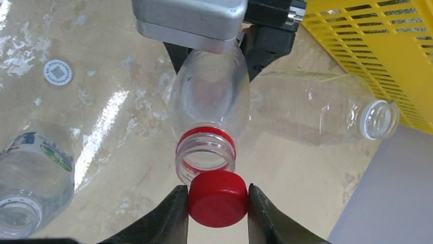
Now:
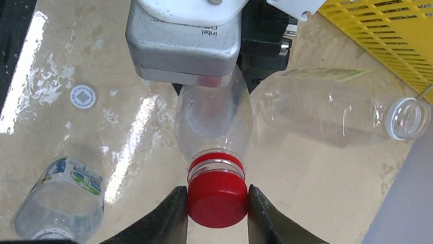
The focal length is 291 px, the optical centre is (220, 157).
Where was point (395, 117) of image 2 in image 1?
[369, 117]
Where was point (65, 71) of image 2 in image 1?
[40, 43]
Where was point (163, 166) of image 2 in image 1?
[136, 155]
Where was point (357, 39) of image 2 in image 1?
[331, 51]
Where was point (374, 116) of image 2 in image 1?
[349, 116]
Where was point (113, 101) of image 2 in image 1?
[89, 81]
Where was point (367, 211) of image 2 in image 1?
[329, 218]
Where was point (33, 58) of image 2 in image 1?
[5, 24]
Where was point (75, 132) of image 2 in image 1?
[45, 109]
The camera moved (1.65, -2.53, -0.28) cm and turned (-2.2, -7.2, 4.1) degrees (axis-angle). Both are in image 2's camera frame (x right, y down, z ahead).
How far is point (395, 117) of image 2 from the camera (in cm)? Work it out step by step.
In image 1: (369, 117)
Lens distortion: small
Corrected for the turn = (369, 117) rotated by (2.2, 7.2, -4.1) degrees = (416, 89)
Disparity in y = 89 - 117 = -28 px
Pixels from centre = 89 - 157 = -68 px
Depth = (focal length × move down - pixels from centre × move ahead) / disparity = (291 × (-2.53) - (-68) × (-0.28)) / (-28) = (-736.23 - 19.04) / (-28) = -755.27 / (-28) = 27.0 cm
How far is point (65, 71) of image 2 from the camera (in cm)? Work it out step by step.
In image 1: (40, 43)
Lens distortion: small
Corrected for the turn = (40, 43) rotated by (2.2, 7.2, -4.1) degrees = (78, 49)
Disparity in y = 49 - 71 = -22 px
Pixels from centre = 49 - 157 = -108 px
Depth = (focal length × move down - pixels from centre × move ahead) / disparity = (291 × (-2.53) - (-108) × (-0.28)) / (-22) = (-736.23 - 30.24) / (-22) = -766.47 / (-22) = 34.8 cm
